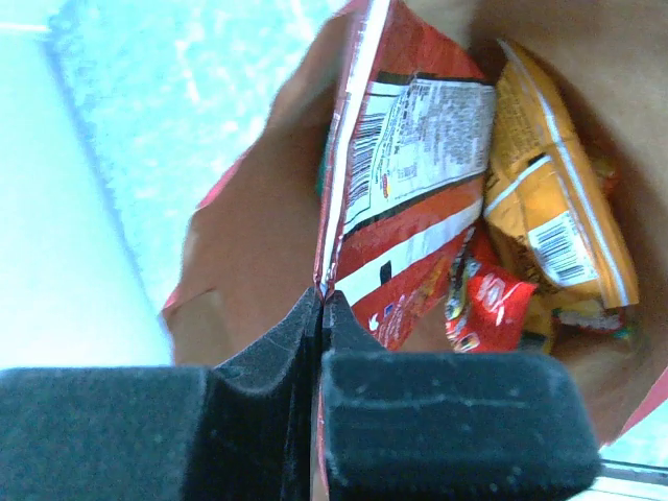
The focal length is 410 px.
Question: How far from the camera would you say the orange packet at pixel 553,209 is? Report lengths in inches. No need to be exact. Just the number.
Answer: 10

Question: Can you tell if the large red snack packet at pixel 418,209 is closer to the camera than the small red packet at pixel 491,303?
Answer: Yes.

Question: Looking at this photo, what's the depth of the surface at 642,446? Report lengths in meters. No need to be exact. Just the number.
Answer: 0.37

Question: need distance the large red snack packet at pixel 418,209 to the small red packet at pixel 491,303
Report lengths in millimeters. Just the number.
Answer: 109

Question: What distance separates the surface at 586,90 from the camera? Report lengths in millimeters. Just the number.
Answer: 246

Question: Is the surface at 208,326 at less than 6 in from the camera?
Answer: No.

